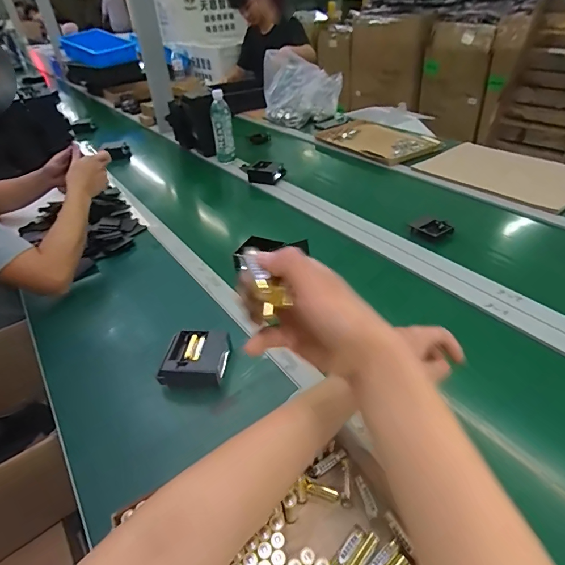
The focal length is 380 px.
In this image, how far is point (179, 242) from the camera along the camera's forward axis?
0.917 m

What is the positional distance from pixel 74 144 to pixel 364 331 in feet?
2.937

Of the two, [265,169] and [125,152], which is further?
[125,152]

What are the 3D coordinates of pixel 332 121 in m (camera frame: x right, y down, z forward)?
(0.225, -0.730, 1.720)

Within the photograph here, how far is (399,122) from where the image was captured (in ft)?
6.981

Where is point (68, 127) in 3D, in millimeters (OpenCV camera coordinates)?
(-727, -525, 1287)

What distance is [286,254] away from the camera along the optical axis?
0.932 feet

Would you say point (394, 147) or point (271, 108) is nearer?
point (394, 147)

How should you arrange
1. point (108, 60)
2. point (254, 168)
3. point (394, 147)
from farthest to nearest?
point (108, 60), point (394, 147), point (254, 168)

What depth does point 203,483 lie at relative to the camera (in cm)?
32.3

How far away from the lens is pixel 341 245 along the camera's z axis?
1.067 m

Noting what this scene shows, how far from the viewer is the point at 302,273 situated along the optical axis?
287 mm

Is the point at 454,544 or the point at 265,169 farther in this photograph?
the point at 265,169

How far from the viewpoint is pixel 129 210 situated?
3.418 feet

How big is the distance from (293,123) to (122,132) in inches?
31.38

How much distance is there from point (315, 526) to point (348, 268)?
2.489 ft

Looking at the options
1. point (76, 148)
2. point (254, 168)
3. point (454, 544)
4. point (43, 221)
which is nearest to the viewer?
point (454, 544)

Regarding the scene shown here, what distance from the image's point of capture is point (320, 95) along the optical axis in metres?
1.761

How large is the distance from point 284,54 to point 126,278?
1317 millimetres

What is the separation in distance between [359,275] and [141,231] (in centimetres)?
59.8

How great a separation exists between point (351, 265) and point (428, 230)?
0.264 metres

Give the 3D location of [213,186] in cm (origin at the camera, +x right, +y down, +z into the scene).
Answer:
(-28.5, -39.7, 156.7)

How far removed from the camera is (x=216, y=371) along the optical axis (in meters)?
0.541
